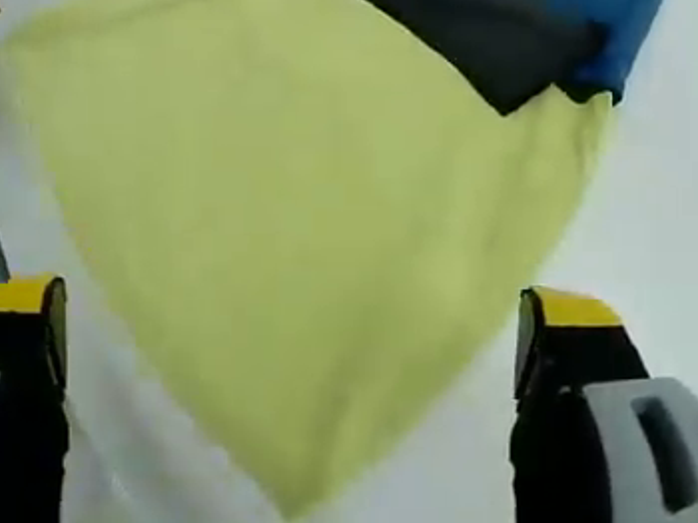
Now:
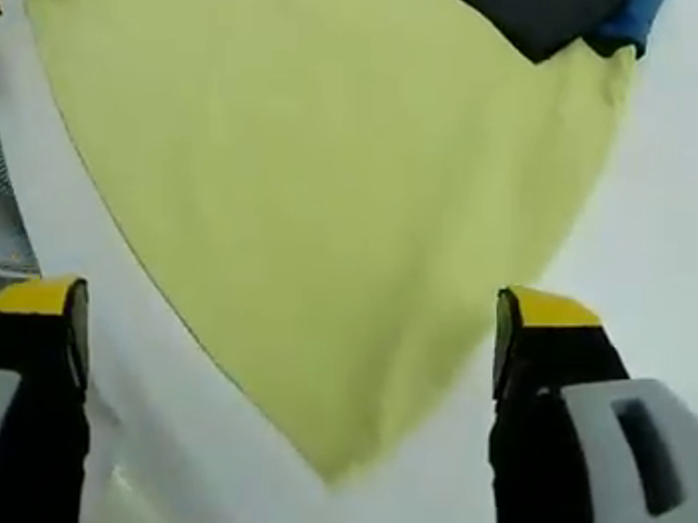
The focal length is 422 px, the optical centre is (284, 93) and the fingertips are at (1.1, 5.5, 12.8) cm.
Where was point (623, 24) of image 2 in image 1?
[599, 68]
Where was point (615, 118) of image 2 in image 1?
[586, 169]
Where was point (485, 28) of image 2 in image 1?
[453, 77]
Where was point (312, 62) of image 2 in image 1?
[274, 118]
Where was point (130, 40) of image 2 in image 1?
[102, 91]
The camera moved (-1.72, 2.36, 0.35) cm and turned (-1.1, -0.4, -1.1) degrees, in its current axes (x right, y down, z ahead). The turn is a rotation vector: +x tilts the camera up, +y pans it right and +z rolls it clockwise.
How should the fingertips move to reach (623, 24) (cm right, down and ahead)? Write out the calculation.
In image 1: (599, 68)
Lens distortion: too large to triangulate
Estimated depth ≈ 17.5 cm
Right of the camera ≈ 18.6 cm
Down from the camera ≈ -3.8 cm
From the fingertips = (right, down, depth) - fingertips = (18.6, -3.8, 17.5) - (1.1, 5.5, 12.8) = (17.5, -9.3, 4.7) cm
Would the fingertips close on that exact spot? no
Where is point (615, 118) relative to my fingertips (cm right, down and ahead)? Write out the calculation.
In image 1: (586, 169)
Lens distortion: too large to triangulate
Estimated depth ≈ 15.8 cm
Right of the camera ≈ 16.0 cm
Down from the camera ≈ 1.2 cm
From the fingertips = (right, down, depth) - fingertips = (16.0, 1.2, 15.8) - (1.1, 5.5, 12.8) = (14.9, -4.3, 3.0) cm
Would the fingertips close on that exact spot? no
